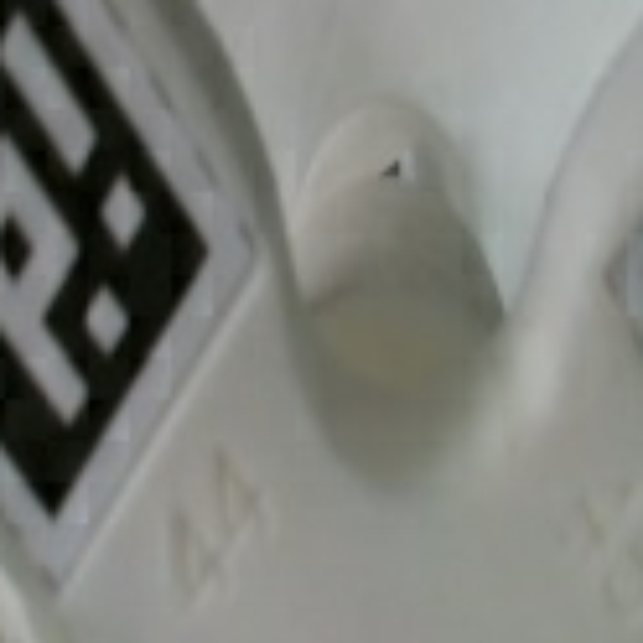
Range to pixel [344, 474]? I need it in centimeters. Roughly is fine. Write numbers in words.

Eight centimetres

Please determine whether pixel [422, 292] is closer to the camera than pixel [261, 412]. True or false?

False

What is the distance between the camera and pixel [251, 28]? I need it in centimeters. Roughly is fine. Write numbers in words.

Eighteen centimetres

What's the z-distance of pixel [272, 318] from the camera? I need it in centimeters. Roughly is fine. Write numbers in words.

Seven centimetres

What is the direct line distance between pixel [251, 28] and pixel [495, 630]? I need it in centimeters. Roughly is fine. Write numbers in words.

Twelve centimetres

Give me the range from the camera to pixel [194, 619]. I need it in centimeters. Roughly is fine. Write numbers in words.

Eight centimetres

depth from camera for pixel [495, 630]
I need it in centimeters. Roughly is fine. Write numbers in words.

Eight centimetres

